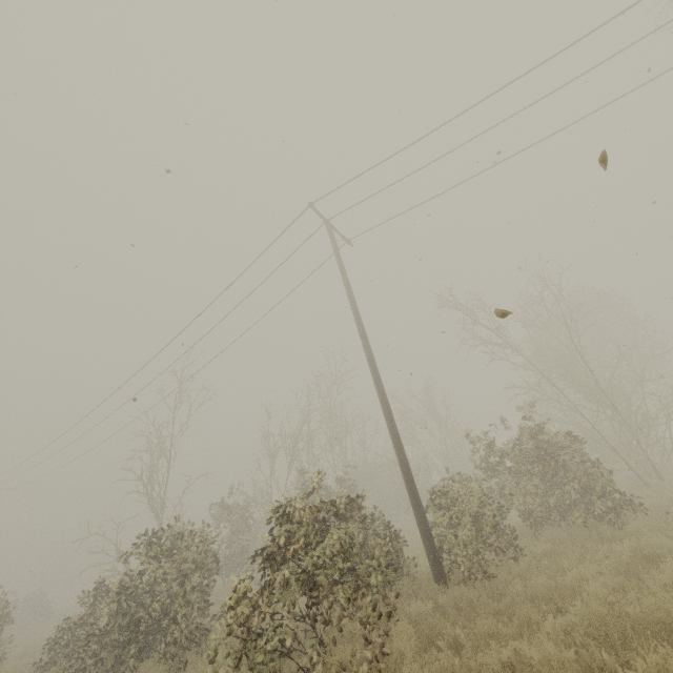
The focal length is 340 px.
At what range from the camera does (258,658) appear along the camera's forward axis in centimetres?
527

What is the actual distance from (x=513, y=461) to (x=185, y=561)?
1015 cm

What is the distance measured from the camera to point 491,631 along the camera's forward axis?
16.6ft

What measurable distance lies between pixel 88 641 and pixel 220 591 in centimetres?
1005

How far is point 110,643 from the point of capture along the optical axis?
8.57m

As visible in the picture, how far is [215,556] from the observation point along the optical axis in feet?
34.7

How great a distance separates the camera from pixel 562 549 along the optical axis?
765 cm

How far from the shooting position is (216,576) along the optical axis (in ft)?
77.8

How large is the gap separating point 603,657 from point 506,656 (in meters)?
1.11

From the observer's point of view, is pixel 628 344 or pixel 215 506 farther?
pixel 628 344

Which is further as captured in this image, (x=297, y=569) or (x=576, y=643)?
(x=297, y=569)

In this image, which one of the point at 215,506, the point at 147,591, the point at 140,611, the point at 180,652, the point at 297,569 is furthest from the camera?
the point at 215,506

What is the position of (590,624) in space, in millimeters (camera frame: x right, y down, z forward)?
(3299, 3736, 4371)

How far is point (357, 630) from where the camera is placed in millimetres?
6680

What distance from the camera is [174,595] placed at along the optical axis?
831 centimetres

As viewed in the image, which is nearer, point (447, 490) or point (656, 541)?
point (656, 541)

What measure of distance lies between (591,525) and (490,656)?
666 centimetres

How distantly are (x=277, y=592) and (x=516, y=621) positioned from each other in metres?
3.87

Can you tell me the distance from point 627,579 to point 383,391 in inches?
239

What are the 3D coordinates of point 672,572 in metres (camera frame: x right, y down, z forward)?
(4.91, 3.45, 4.92)

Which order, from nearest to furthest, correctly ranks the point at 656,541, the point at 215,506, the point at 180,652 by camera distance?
the point at 656,541, the point at 180,652, the point at 215,506

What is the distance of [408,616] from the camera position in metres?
6.71
